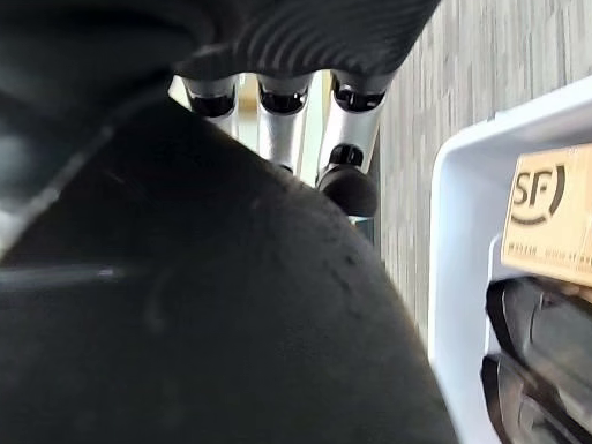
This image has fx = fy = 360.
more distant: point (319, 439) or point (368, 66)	point (368, 66)
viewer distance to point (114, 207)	5 centimetres
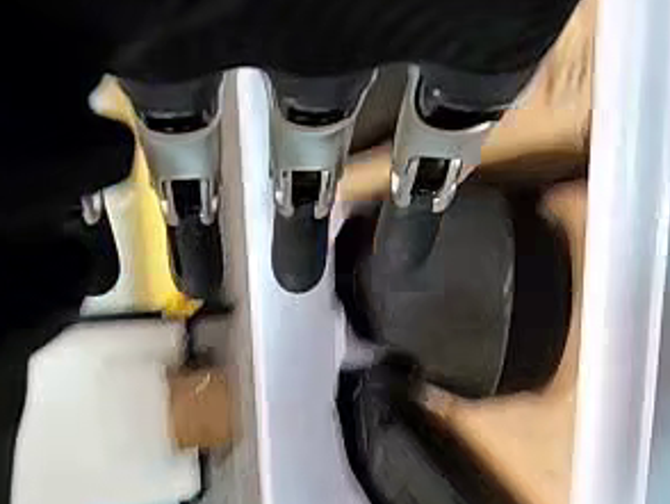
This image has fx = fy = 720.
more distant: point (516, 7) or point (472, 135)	point (472, 135)
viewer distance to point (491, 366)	42 centimetres
